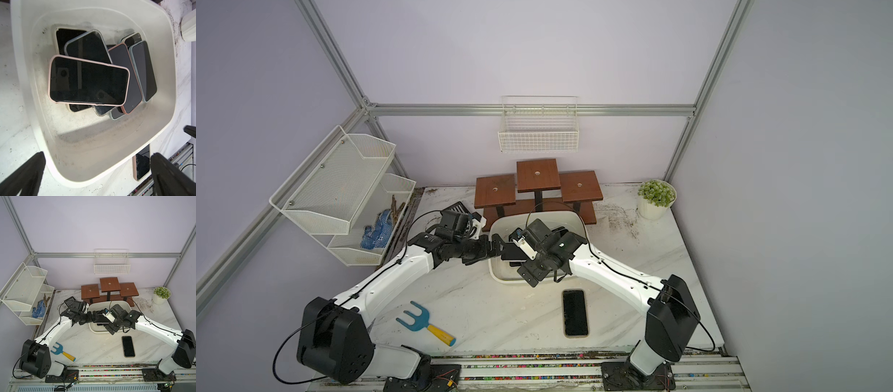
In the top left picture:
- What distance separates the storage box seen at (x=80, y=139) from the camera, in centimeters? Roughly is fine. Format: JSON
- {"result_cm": 24}
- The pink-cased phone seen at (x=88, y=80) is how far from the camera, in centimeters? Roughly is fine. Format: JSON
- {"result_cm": 21}
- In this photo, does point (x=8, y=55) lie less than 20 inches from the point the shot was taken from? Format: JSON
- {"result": true}
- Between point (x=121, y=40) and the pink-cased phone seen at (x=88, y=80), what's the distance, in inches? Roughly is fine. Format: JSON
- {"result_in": 6}
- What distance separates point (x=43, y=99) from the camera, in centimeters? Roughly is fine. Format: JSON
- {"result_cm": 20}
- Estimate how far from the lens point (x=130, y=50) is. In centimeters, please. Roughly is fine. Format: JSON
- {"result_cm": 28}
